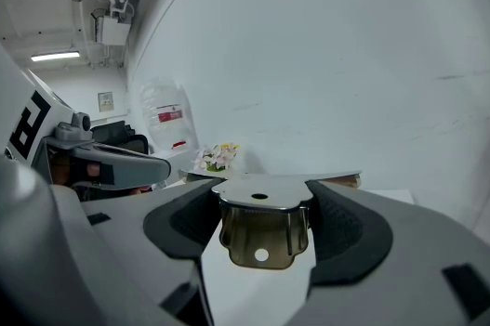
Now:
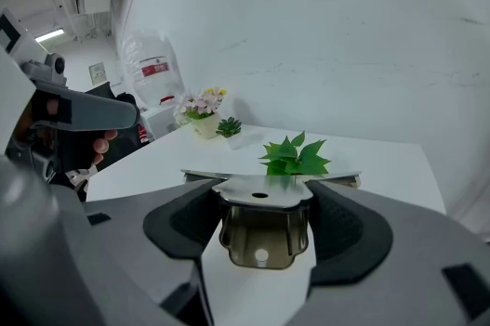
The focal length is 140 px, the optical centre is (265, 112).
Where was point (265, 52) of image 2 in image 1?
[275, 116]
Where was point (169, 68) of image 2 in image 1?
[183, 115]
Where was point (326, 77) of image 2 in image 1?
[327, 139]
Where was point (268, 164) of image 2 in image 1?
hidden
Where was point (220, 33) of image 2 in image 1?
[235, 94]
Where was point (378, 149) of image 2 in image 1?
hidden
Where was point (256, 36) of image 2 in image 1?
[267, 102]
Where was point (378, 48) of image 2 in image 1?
[369, 115]
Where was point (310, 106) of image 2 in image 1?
[313, 162]
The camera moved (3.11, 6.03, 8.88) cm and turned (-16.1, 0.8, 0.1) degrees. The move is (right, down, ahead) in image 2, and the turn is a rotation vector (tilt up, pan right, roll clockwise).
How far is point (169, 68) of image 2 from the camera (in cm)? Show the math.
In image 1: (183, 115)
Lens distortion: too large to triangulate
Depth by eye ≈ 80.6 cm
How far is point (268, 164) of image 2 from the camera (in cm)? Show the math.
In image 1: hidden, so can't triangulate
Depth by eye ≈ 20.5 cm
